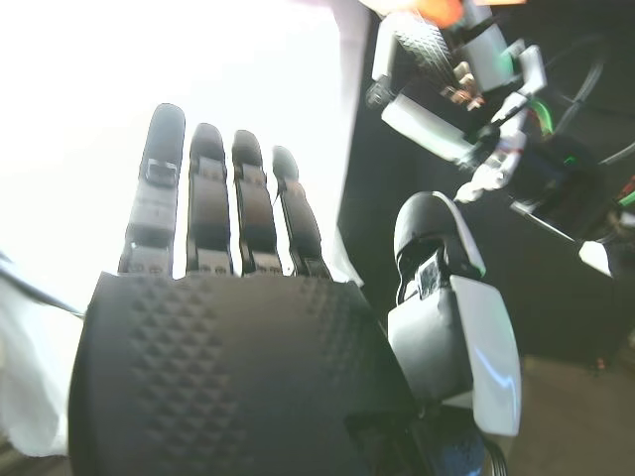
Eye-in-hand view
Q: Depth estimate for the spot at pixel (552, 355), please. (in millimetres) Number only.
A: 963
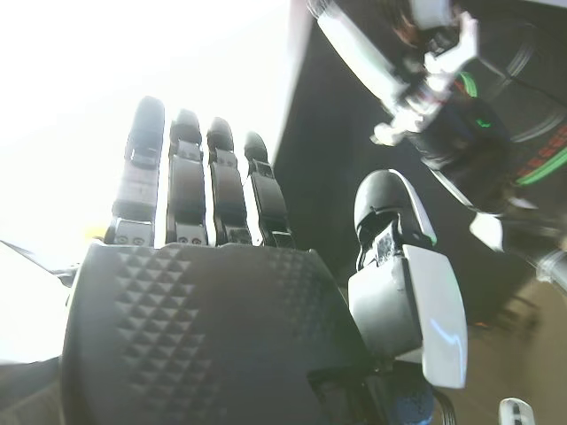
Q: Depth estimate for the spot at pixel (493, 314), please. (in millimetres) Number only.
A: 1096
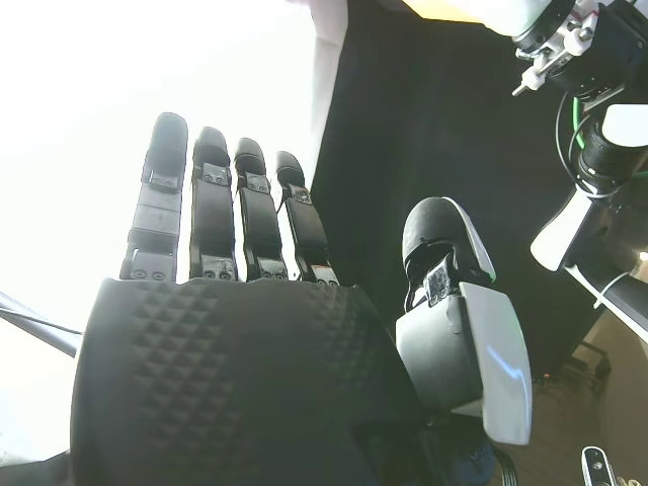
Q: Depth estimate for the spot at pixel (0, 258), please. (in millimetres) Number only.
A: 295
